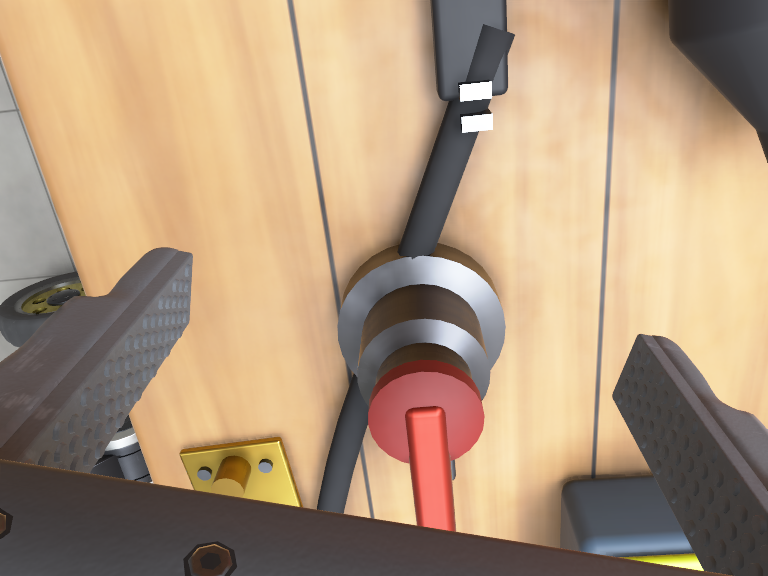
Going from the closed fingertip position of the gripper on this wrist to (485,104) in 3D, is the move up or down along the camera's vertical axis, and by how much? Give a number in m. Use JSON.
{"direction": "up", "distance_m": 0.084}

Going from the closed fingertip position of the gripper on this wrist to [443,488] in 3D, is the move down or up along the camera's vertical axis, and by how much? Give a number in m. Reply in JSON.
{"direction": "down", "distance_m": 0.068}

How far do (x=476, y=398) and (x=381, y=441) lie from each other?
40 millimetres

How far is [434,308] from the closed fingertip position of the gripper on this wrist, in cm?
9.9

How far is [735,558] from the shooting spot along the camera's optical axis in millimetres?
102

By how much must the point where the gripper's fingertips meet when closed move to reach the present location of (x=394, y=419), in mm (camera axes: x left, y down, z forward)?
(3, 39, 70)

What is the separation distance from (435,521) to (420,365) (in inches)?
2.69

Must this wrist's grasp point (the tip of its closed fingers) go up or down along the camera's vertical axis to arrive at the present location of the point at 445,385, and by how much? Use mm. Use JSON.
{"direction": "down", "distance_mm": 25}

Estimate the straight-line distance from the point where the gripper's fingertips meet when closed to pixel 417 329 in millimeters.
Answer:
89

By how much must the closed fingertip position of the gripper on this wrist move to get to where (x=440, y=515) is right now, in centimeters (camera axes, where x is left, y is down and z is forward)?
(-1.5, 8.1, 8.7)

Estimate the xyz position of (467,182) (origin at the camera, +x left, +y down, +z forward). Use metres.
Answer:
(-0.038, -0.048, 0.273)

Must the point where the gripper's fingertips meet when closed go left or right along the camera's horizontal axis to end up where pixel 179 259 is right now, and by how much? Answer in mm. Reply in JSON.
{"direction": "left", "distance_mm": 55}

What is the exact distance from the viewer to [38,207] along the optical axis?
1.08 metres

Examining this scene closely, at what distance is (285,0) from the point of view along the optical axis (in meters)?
0.24

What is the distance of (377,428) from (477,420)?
0.123 ft

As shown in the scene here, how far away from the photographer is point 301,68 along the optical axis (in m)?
0.25

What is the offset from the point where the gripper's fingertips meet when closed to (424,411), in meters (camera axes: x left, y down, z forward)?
(-0.008, 0.035, 0.067)

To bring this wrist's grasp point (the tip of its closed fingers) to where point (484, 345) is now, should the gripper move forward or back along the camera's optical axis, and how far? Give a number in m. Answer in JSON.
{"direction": "forward", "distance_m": 0.105}

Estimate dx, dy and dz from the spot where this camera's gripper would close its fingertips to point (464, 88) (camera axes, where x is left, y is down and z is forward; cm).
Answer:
(-2.4, -8.6, 7.8)

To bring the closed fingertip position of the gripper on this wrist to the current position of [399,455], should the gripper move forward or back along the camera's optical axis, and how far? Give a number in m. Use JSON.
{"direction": "forward", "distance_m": 0.080}
